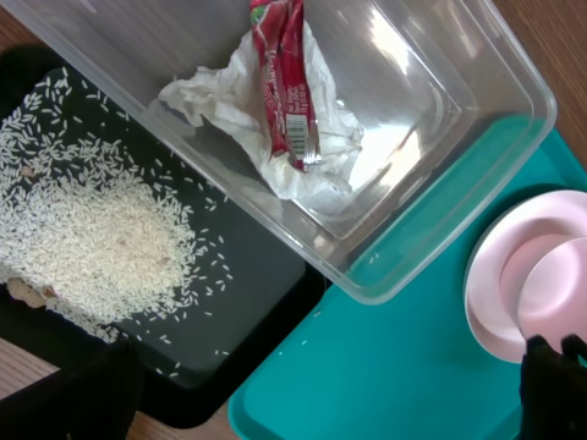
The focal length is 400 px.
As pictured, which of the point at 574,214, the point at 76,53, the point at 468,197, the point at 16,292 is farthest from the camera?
the point at 574,214

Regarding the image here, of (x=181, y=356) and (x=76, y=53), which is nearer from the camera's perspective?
(x=76, y=53)

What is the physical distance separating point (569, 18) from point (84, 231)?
0.450 m

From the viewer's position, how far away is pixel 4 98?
0.296 meters

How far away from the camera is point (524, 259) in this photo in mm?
352

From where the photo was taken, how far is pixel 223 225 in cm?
34.1

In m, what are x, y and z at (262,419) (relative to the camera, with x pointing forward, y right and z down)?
(0.397, -0.030, 0.198)

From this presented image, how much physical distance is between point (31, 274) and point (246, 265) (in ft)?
0.547

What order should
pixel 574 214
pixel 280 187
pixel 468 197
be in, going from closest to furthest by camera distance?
pixel 468 197, pixel 280 187, pixel 574 214

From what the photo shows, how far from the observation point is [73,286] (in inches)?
13.38

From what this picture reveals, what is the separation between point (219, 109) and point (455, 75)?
193 millimetres

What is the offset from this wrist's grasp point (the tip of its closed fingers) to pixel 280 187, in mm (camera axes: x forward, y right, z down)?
(207, -18, -58)

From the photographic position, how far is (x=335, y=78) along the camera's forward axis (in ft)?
1.028

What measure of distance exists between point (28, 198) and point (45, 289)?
0.074 m

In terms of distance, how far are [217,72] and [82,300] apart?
0.216 meters

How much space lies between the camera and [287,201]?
32.9 cm

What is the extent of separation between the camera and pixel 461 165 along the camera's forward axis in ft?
1.083

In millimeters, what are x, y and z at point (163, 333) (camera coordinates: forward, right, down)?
(362, -113, 100)

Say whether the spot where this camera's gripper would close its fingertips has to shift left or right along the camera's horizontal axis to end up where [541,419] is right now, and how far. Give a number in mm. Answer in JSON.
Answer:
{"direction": "right", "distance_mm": 46}

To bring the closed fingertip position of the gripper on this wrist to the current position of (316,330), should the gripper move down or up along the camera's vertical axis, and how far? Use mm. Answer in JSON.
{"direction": "down", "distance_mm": 71}

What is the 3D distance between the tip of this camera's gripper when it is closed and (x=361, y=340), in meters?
0.310

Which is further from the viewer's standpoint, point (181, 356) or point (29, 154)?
point (181, 356)

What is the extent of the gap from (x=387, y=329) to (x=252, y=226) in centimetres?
16.9

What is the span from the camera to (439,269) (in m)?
0.376

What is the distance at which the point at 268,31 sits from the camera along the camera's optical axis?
0.269 m

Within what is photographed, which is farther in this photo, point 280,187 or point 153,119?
point 280,187

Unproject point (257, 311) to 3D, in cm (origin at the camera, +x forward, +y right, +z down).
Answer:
(36.6, -3.2, 8.3)
